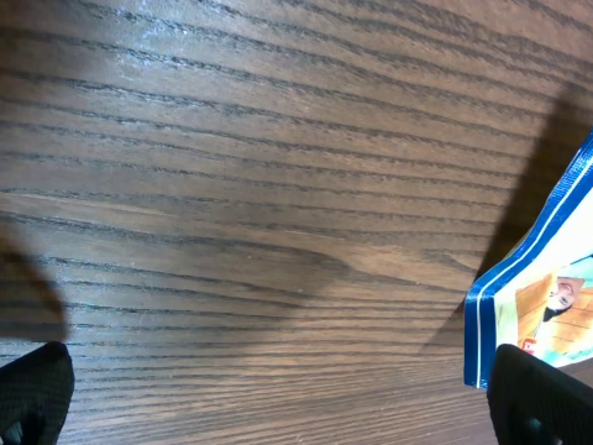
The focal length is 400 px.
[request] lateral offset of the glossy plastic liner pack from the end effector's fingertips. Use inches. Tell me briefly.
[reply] 5.2 in right, more or less.
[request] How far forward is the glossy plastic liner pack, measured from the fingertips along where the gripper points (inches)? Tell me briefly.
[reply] Close to 2.9 in.
